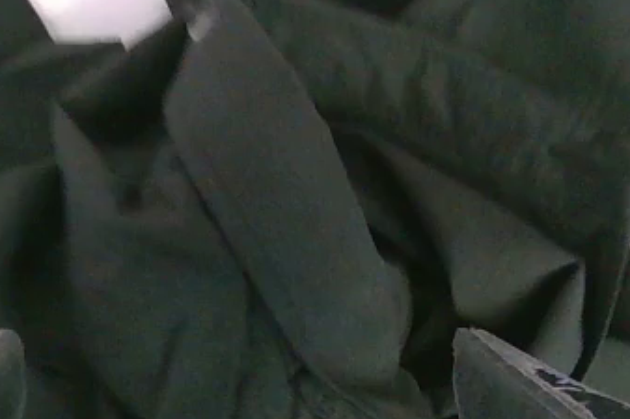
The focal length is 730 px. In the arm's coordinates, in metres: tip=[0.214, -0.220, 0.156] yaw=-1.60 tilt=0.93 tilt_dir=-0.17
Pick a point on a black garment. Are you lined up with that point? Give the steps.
Black garment: at (235, 224)
Where the gripper would land if it went straight down: (220, 344)
Error right in the picture ~ 0.004 m
Error up in the picture ~ 0.029 m
Picture right, in the arm's axes = (cos(yaw), sin(yaw)) = (cos(-1.60), sin(-1.60)) = (-0.029, -1.000)
Picture up, in the arm's axes = (-sin(yaw), cos(yaw)) = (1.000, -0.029)
Move = error right * picture right + error up * picture up = 0.004 * (-0.029, -1.000) + 0.029 * (1.000, -0.029) = (0.029, -0.005) m
Target = tip + move = (0.214, -0.220) + (0.029, -0.005) = (0.243, -0.225) m
Length of the move = sqrt(0.029**2 + (-0.005)**2) = 0.029 m
Lined up (within 0.02 m)? 0.029 >= 0.02, so no
